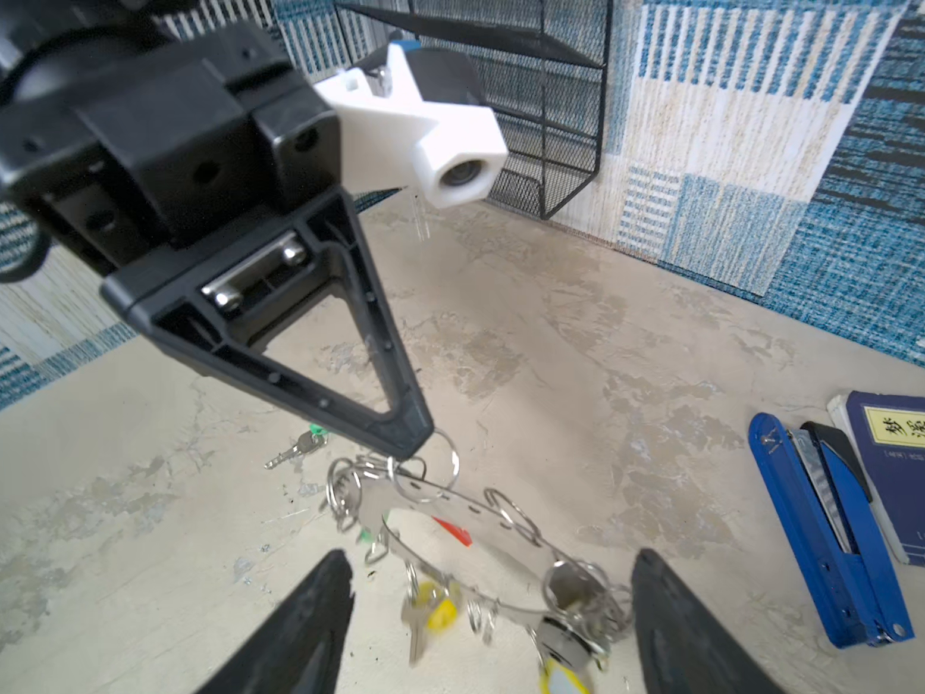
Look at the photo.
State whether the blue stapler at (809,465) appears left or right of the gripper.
Right
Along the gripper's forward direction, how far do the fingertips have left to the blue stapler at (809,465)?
Around 175 millimeters
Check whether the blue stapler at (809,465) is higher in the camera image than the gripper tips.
Yes
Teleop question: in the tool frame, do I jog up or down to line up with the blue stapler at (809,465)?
Down
